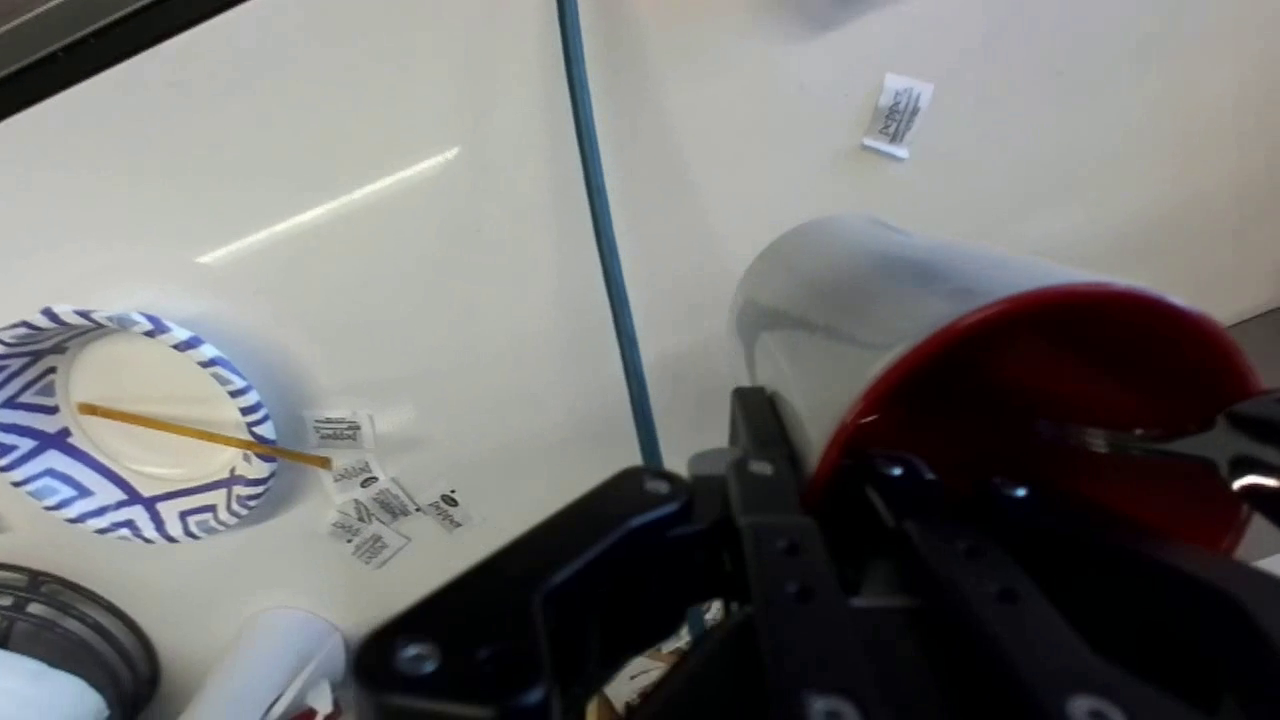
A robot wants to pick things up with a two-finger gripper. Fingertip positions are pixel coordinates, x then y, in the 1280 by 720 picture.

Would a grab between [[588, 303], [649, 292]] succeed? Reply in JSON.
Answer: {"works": true}

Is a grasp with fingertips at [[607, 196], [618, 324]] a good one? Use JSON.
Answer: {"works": false, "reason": "too_narrow"}

